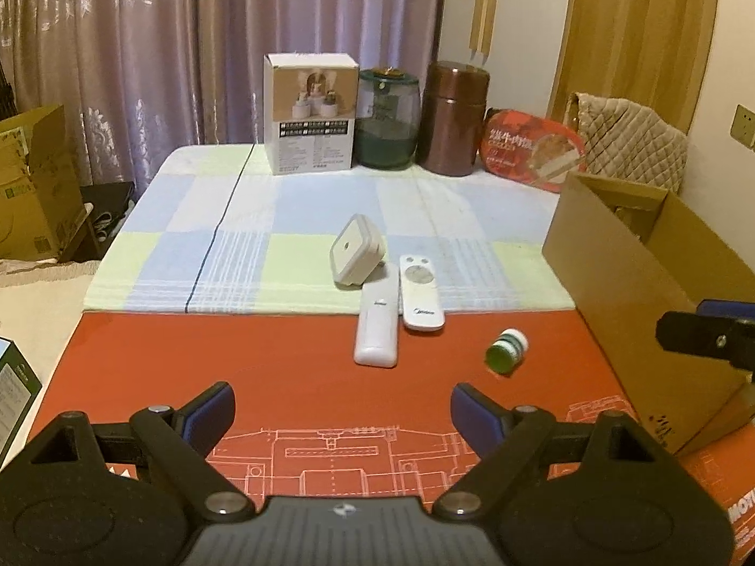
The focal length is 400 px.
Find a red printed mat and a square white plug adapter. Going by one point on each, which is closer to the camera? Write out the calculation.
Red printed mat: pixel (247, 367), depth ≈ 34.8 cm
Square white plug adapter: pixel (357, 251), depth ≈ 40.6 cm
Comparison: 34.8 < 40.6
Closer: red printed mat
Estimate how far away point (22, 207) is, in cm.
81.1
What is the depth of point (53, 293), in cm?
77.9
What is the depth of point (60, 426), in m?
0.076
